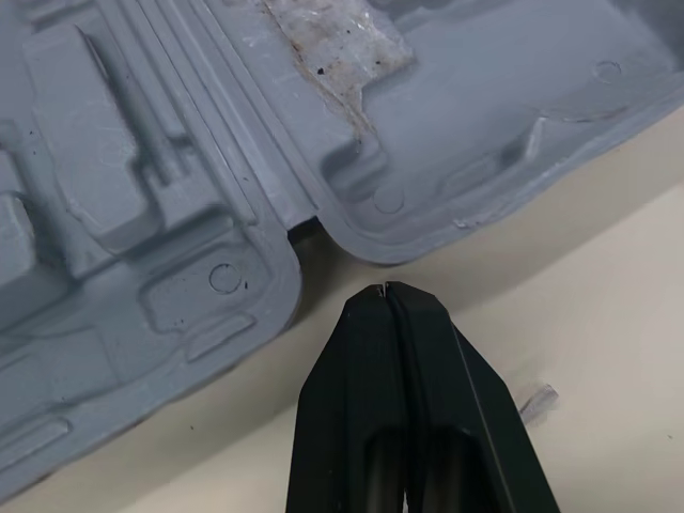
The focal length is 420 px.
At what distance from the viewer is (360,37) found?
0.123 meters

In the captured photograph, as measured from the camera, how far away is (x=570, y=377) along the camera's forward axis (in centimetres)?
11.2

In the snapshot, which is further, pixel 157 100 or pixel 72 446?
pixel 157 100

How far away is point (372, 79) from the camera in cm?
12.1

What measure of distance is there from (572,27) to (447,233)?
0.090 metres

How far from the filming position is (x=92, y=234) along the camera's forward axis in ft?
0.325

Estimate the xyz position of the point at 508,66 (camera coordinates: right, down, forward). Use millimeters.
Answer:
(51, -58, 127)

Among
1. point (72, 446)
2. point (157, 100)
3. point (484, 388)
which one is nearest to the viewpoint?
point (484, 388)

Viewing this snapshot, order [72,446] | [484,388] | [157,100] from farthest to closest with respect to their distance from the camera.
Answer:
[157,100] → [72,446] → [484,388]

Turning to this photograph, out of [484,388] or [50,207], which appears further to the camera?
[50,207]

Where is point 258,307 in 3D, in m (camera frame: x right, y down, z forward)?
(-0.019, 0.011, 0.095)

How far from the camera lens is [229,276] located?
0.336 feet

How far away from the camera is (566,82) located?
124 mm

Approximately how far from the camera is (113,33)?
11.9 centimetres

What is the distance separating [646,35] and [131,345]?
17.2 centimetres

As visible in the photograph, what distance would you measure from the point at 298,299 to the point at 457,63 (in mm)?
89

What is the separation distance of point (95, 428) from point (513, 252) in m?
0.114

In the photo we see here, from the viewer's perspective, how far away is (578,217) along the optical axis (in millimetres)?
124

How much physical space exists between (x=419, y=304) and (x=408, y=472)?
2.9 cm

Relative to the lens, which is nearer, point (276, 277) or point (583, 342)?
point (276, 277)

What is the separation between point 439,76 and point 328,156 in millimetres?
51

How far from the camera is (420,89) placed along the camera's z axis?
0.124 m

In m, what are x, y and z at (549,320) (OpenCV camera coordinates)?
(0.058, 0.017, 0.116)
